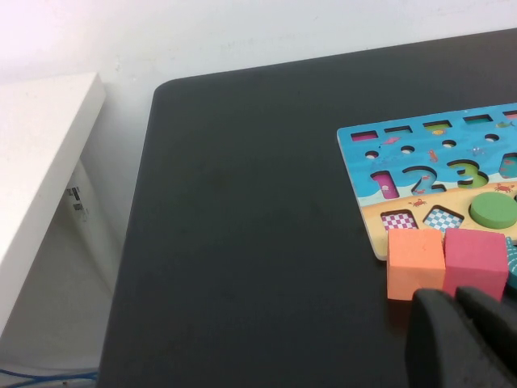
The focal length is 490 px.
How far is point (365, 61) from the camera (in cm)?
61.1
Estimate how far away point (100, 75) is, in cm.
62.3
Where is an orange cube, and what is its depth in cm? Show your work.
Pixel: (415, 250)
Opposite edges: (387, 264), (444, 264)
Span in the image = 444 - 387 = 57 px
True span: about 3.5 cm
Distance = focal length * true span / span in the image = 490 * 3.5 / 57 = 30.1 cm
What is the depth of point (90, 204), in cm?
62.7
